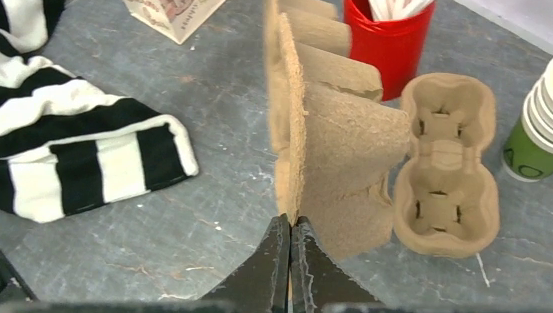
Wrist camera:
lens-to-pixel [19, 215] distance (millimetres): 556
foreground pick, pixel [134, 2] vs pixel [442, 205]: pixel [442, 205]
foreground pick, pixel [103, 131] vs pixel [337, 124]: pixel [337, 124]
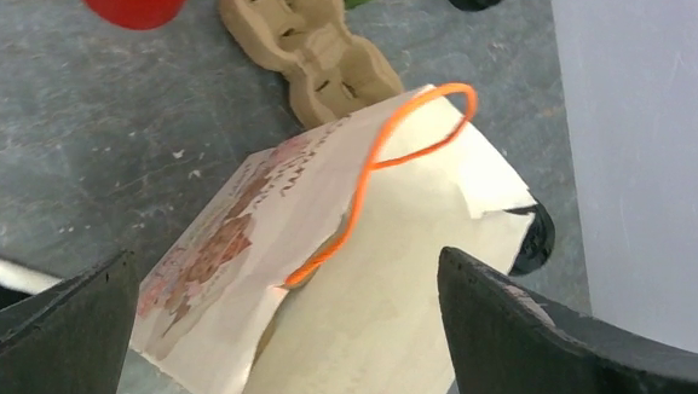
lens-to-pixel [246, 185] distance (millimetres): 435
foreground pick, pixel [673, 237] vs pixel [328, 299]: pixel [328, 299]
foreground pick, pixel [284, 264] vs pixel [153, 155]: pixel [284, 264]
